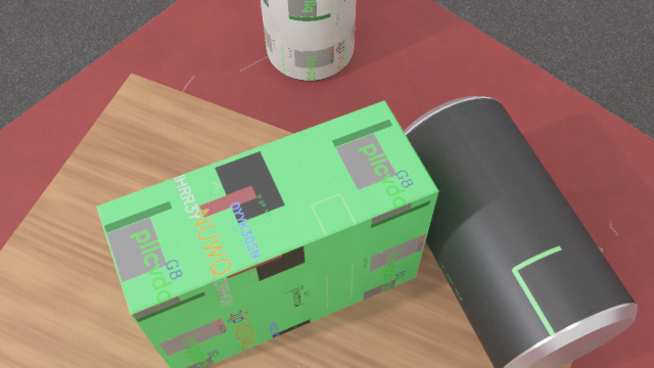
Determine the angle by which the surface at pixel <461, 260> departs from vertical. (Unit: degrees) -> 27
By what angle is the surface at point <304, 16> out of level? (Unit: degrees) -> 90
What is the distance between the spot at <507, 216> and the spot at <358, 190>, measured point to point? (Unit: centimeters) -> 7.0
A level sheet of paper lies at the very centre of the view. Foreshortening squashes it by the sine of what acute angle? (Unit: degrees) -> 60
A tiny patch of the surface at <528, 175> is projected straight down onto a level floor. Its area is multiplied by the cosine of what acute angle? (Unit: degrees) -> 22
